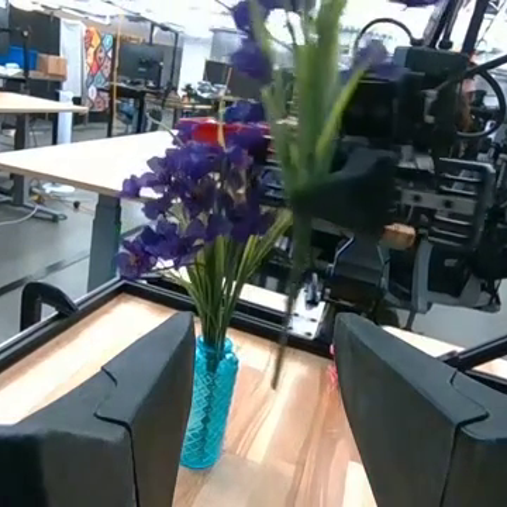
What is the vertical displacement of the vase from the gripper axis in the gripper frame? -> Offset is 18.2cm down.
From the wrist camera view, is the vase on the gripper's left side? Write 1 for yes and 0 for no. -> 1
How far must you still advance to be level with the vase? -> Roughly 26.0cm.
